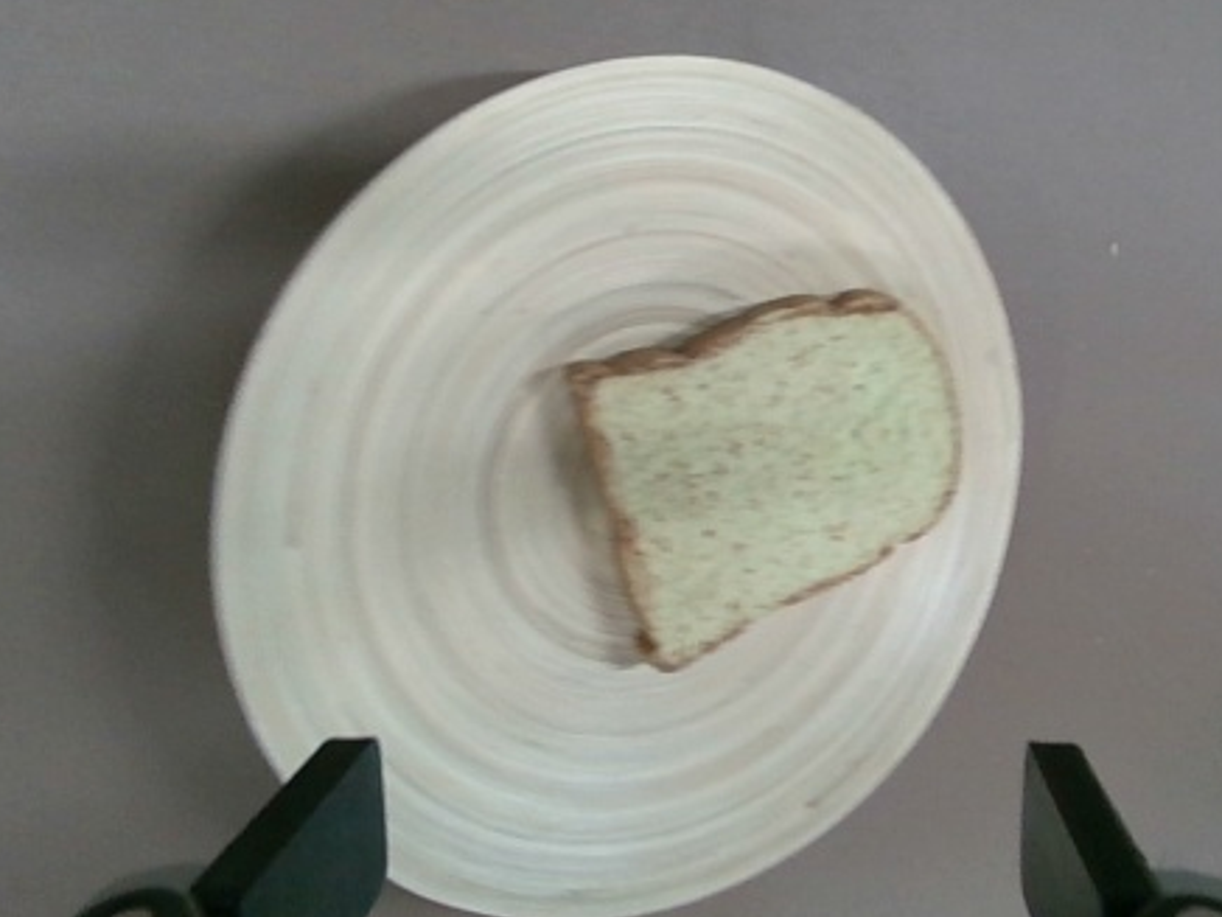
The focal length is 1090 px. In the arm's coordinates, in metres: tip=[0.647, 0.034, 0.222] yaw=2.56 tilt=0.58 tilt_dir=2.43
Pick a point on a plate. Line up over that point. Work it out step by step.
Plate: at (427, 556)
Where the gripper would land: (376, 516)
Error right in the image: about 0.016 m
Error up in the image: about -0.017 m
Image right, in the arm's axes = (cos(yaw), sin(yaw)) = (cos(2.56), sin(2.56)) = (-0.836, 0.549)
Image up, in the arm's axes = (-sin(yaw), cos(yaw)) = (-0.549, -0.836)
Move = error right * image right + error up * image up = 0.016 * (-0.836, 0.549) + (-0.017) * (-0.549, -0.836) = (-0.004, 0.023) m
New position = tip + move = (0.647, 0.034) + (-0.004, 0.023) = (0.643, 0.057) m
Distance to move = sqrt((-0.004)^2 + 0.023^2) = 0.023 m
Already lined up (within 0.02 m)? 0.023 >= 0.02, so no
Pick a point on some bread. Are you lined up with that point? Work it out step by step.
Bread: at (772, 466)
Where the gripper would land: (376, 516)
Error right in the image: about 0.138 m
Error up in the image: about 0.000 m
Image right, in the arm's axes = (cos(yaw), sin(yaw)) = (cos(2.56), sin(2.56)) = (-0.836, 0.549)
Image up, in the arm's axes = (-sin(yaw), cos(yaw)) = (-0.549, -0.836)
Move = error right * image right + error up * image up = 0.138 * (-0.836, 0.549) + 0.000 * (-0.549, -0.836) = (-0.115, 0.076) m
New position = tip + move = (0.647, 0.034) + (-0.115, 0.076) = (0.532, 0.110) m
Distance to move = sqrt((-0.115)^2 + 0.076^2) = 0.138 m
Lined up (within 0.02 m)? 0.138 >= 0.02, so no
